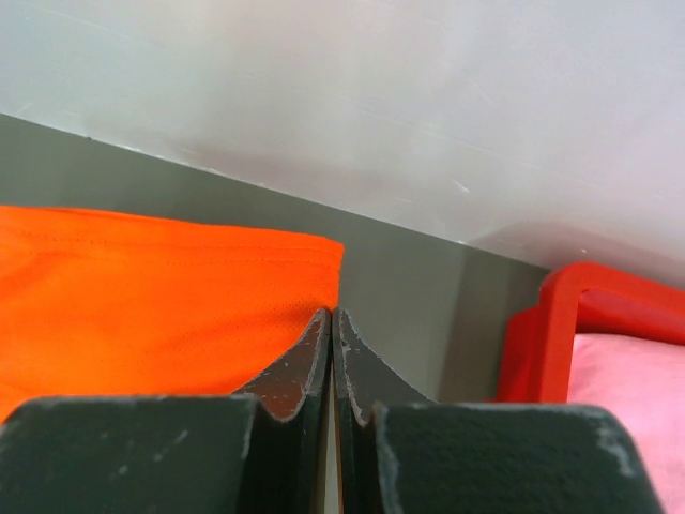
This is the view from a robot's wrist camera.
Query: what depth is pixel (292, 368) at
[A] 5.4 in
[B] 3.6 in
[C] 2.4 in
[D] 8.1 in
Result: B
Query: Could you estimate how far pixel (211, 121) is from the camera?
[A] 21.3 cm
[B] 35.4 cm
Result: A
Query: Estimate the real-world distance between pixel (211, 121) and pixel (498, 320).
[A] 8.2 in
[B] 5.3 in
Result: A
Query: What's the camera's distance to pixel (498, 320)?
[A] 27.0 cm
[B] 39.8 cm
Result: A
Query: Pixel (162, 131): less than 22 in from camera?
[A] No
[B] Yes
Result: B
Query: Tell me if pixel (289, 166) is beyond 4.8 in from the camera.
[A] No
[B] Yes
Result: B
